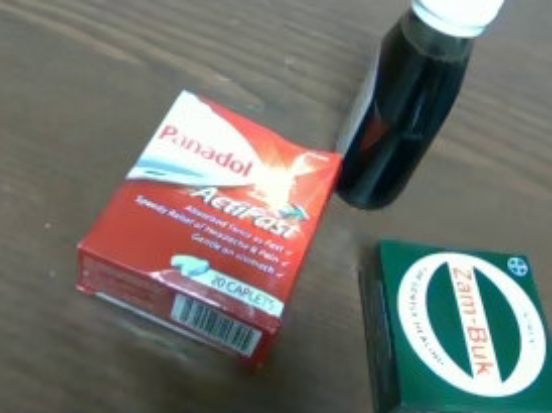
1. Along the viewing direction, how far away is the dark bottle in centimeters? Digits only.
24.1
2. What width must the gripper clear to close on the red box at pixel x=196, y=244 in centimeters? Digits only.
6.9
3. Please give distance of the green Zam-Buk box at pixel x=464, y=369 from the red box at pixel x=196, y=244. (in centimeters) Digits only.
10.0
